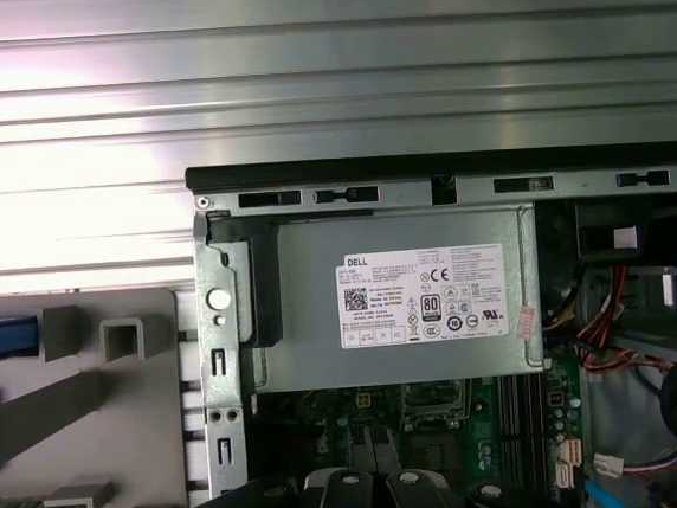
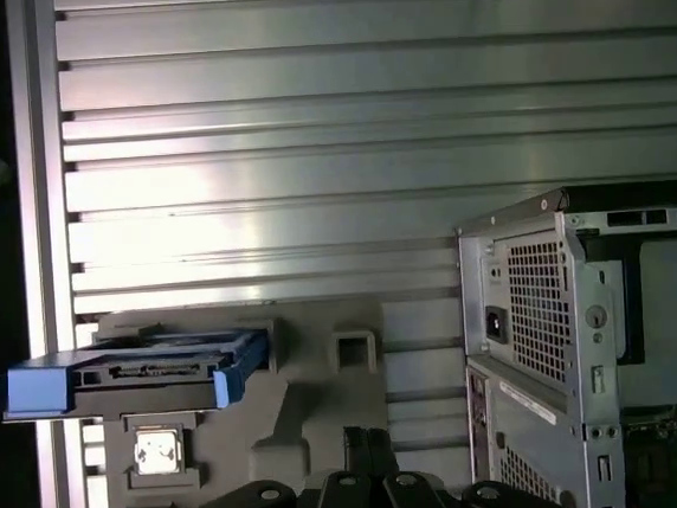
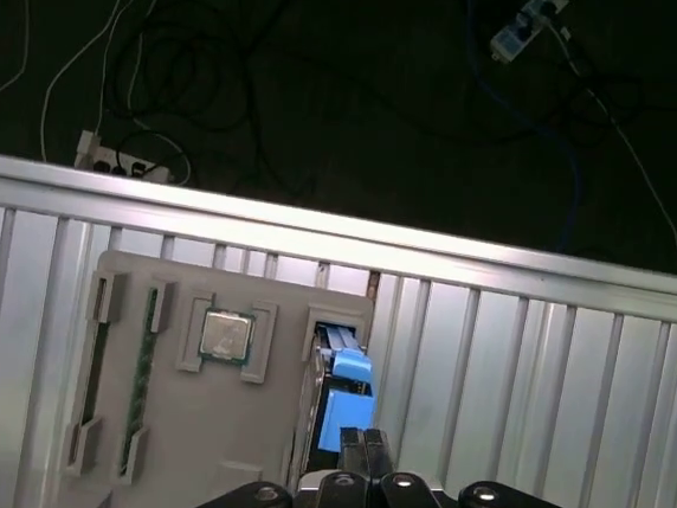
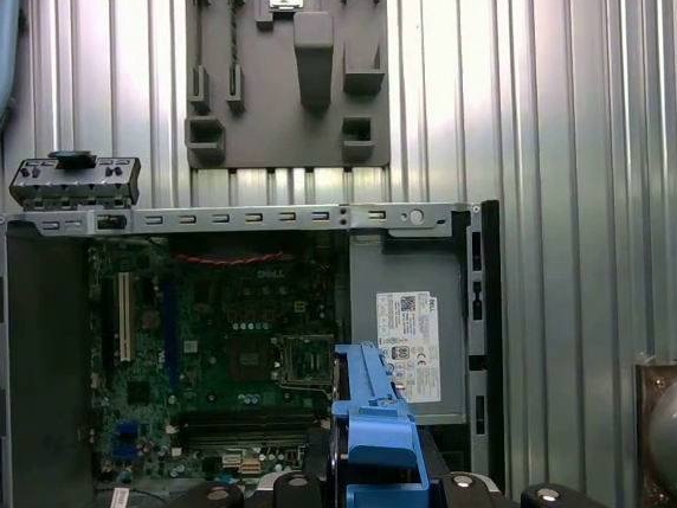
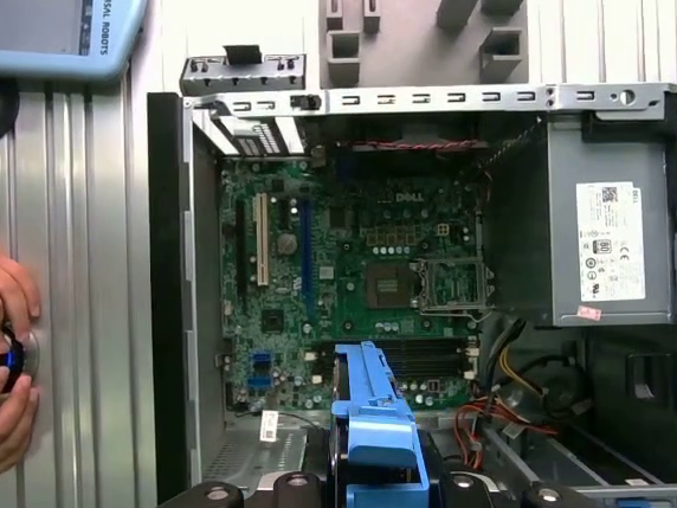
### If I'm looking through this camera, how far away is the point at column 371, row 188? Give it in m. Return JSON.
{"estimate_m": 0.449}

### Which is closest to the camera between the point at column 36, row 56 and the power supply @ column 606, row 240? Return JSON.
{"estimate": "power supply @ column 606, row 240"}

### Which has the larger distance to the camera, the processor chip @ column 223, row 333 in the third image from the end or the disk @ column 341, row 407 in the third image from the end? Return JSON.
{"estimate": "processor chip"}

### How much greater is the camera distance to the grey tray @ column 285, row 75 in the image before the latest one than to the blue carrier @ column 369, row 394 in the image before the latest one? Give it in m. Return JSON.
{"estimate_m": 0.319}

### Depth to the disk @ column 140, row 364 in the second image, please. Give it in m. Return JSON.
{"estimate_m": 0.213}

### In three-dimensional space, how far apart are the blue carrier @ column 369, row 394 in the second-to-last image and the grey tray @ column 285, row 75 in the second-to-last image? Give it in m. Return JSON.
{"estimate_m": 0.400}

